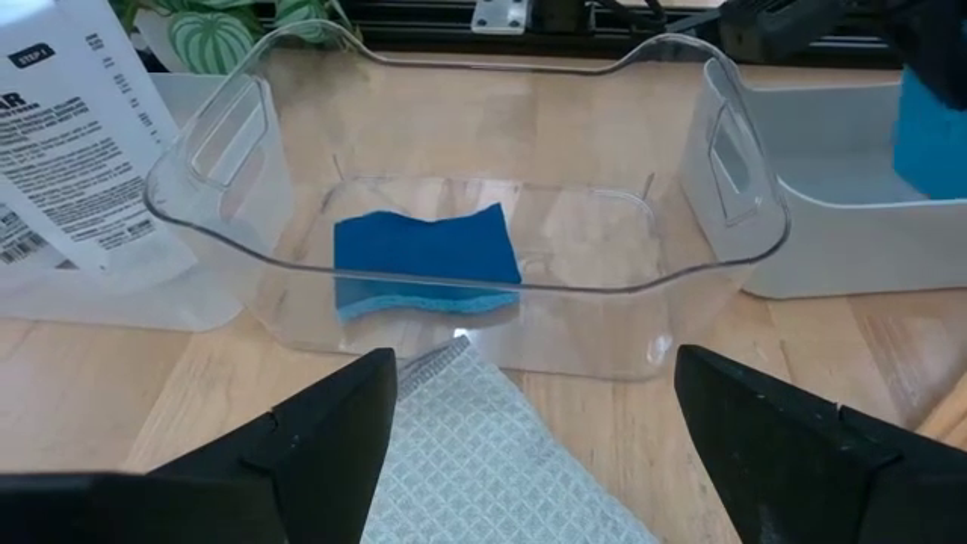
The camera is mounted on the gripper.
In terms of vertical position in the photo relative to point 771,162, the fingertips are further down.
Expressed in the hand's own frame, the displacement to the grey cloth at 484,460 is 0 in to the left, 4 in down and 3 in forward.
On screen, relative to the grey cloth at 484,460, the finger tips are higher.
